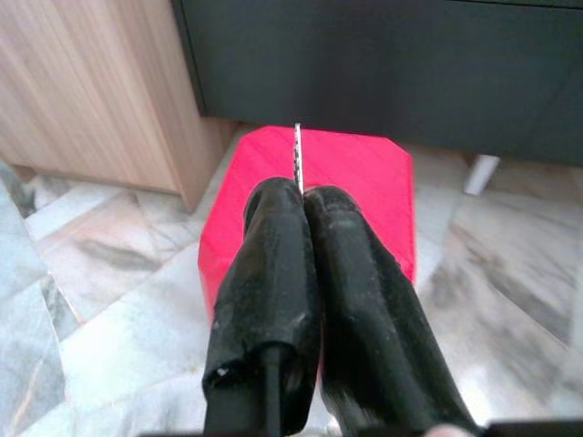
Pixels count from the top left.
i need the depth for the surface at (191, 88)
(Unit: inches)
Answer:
About 34.6in.
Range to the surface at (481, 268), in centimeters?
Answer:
That's 90.4cm.
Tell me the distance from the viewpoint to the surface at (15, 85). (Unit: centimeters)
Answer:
Roughly 78.6cm from the viewpoint.
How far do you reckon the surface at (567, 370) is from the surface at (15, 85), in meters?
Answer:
1.313m
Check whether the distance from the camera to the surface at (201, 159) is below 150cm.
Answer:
yes
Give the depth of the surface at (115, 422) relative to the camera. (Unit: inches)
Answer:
Depth: 27.6in.
